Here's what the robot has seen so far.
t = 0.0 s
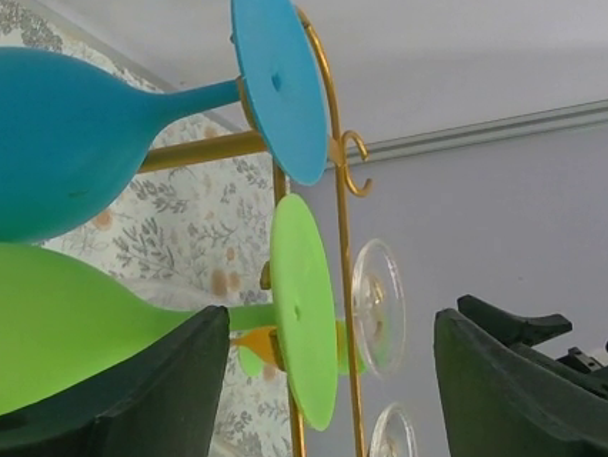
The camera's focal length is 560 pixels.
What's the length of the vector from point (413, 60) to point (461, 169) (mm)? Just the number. 305
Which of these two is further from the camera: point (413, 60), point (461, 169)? point (461, 169)
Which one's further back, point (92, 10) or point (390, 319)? point (92, 10)
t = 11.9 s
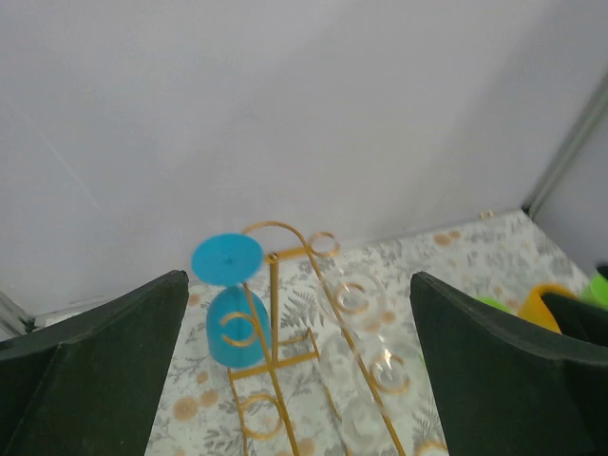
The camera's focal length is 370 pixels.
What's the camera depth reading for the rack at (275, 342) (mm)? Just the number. 546
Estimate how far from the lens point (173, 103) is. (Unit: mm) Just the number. 502
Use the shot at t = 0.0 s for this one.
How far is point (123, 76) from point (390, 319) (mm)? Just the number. 485
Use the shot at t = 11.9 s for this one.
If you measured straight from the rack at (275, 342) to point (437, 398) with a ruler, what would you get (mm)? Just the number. 447
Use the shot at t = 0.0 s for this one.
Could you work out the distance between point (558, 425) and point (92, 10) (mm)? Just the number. 619
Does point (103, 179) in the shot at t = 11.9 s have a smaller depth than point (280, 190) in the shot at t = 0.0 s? nope
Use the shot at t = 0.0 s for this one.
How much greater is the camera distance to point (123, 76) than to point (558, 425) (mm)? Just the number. 579
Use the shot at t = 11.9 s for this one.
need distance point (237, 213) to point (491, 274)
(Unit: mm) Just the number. 558
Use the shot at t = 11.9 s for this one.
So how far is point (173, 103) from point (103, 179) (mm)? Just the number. 166
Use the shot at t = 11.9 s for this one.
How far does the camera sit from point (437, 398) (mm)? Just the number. 121
